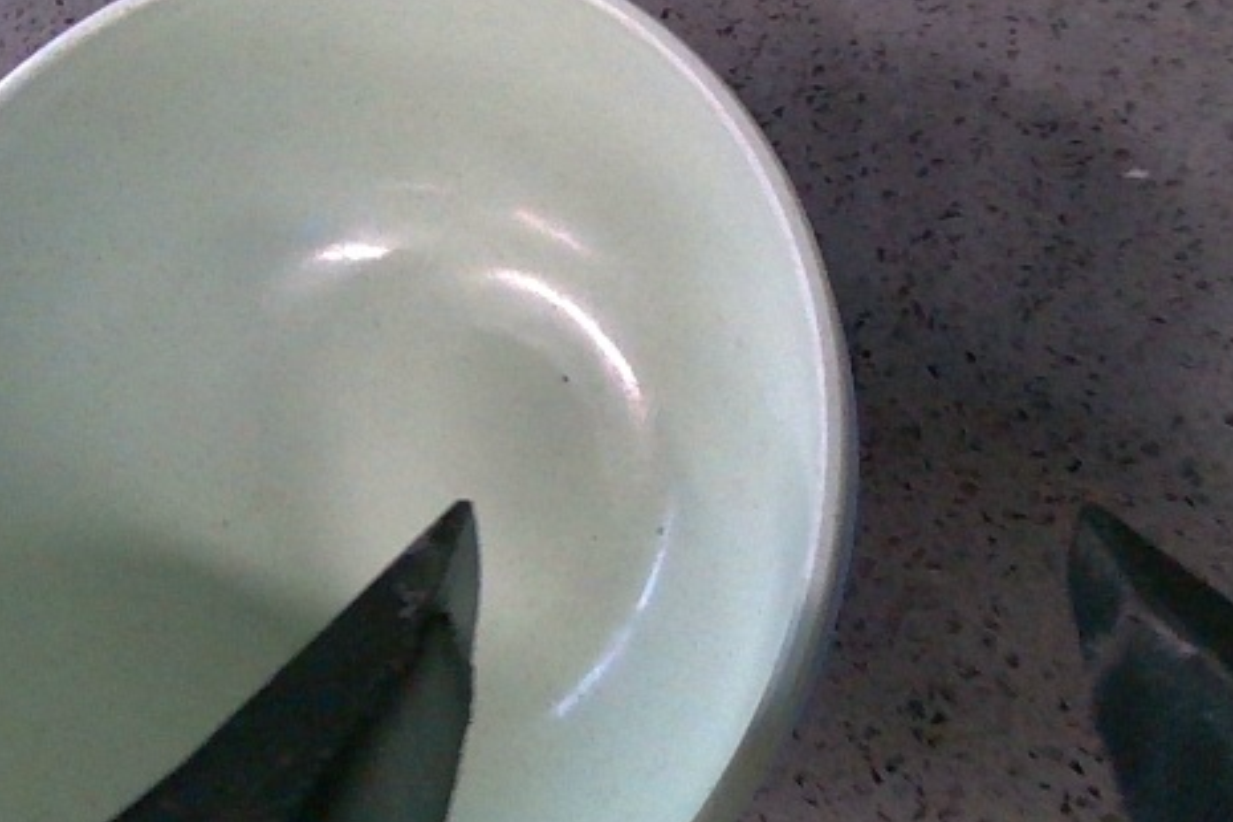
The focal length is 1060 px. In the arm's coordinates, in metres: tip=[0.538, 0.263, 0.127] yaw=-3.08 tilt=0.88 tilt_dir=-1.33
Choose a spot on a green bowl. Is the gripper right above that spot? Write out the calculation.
Green bowl: pixel (364, 229)
Where the gripper would land: (815, 587)
Error right in the picture ~ -0.077 m
Error up in the picture ~ 0.060 m
Picture right, in the arm's axes = (cos(yaw), sin(yaw)) = (cos(-3.08), sin(-3.08)) = (-0.998, -0.062)
Picture up, in the arm's axes = (-sin(yaw), cos(yaw)) = (0.062, -0.998)
Move = error right * picture right + error up * picture up = -0.077 * (-0.998, -0.062) + 0.060 * (0.062, -0.998) = (0.081, -0.055) m
Target = tip + move = (0.538, 0.263) + (0.081, -0.055) = (0.619, 0.208) m
Length of the move = sqrt(0.081**2 + (-0.055)**2) = 0.098 m
Lined up (within 0.02 m)? 0.098 >= 0.02, so no
